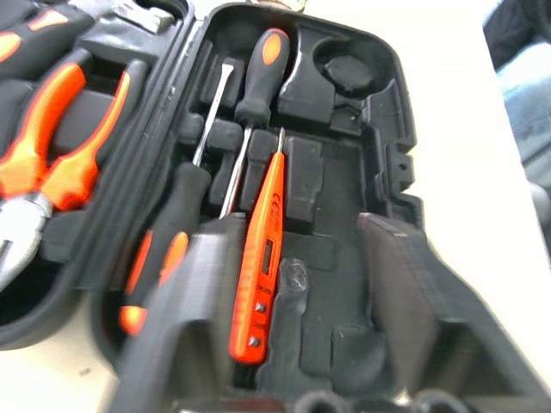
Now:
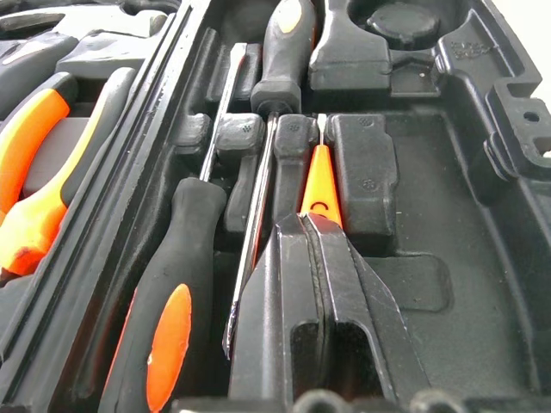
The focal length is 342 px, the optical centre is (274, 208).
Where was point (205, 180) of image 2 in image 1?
[197, 165]
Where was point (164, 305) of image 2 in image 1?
[171, 243]
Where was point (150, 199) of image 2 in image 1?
[160, 173]
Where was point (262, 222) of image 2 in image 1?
[234, 201]
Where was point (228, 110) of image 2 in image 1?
[216, 114]
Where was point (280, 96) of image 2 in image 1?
[256, 115]
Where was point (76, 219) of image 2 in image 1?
[111, 180]
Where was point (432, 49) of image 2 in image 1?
[362, 101]
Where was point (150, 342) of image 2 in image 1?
[161, 263]
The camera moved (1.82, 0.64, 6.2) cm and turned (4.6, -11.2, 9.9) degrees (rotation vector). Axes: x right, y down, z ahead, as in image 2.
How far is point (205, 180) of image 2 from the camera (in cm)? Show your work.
Same point in image 1: (197, 165)
Lens distortion: small
Without the rotation = (197, 165) rotated by (-4.6, 11.2, -9.9) degrees = (261, 201)
Disparity in x = 261 - 205 = 56 px
Pixels from centre = 261 - 274 = -13 px
Depth = (focal length * move right - pixels from centre * move ahead) / disparity = (342 * 1.82 - (-13) * 6.2) / 56 = (622.44 - (-80.6)) / 56 = 703.04 / 56 = 12.6 cm
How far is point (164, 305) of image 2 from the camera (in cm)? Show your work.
Same point in image 1: (171, 243)
Lens distortion: small
Without the rotation = (171, 243) rotated by (-4.6, 11.2, -9.9) degrees = (249, 280)
Disparity in x = 249 - 164 = 85 px
Pixels from centre = 249 - 274 = -25 px
Depth = (focal length * move right - pixels from centre * move ahead) / disparity = (342 * 1.82 - (-25) * 6.2) / 85 = (622.44 - (-155)) / 85 = 777.44 / 85 = 9.1 cm
